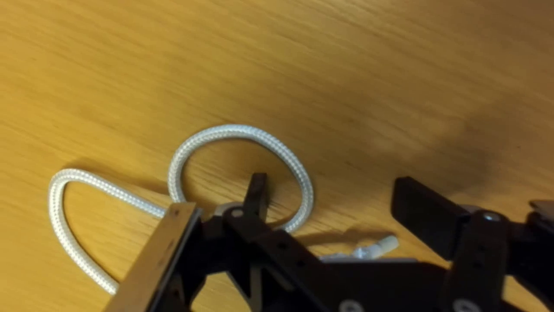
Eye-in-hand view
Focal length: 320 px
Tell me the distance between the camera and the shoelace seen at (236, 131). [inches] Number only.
6.0

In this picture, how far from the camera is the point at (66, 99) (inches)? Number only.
6.2

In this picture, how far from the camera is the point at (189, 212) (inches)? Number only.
4.6

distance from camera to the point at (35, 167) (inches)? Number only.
6.6

